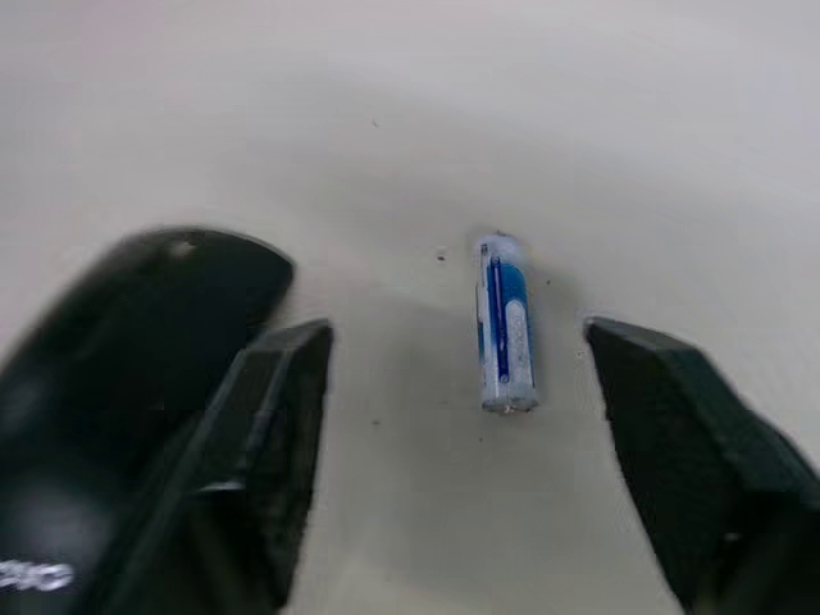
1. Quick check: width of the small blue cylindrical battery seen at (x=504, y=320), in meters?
0.013
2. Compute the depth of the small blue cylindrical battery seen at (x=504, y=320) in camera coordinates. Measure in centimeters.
12.4
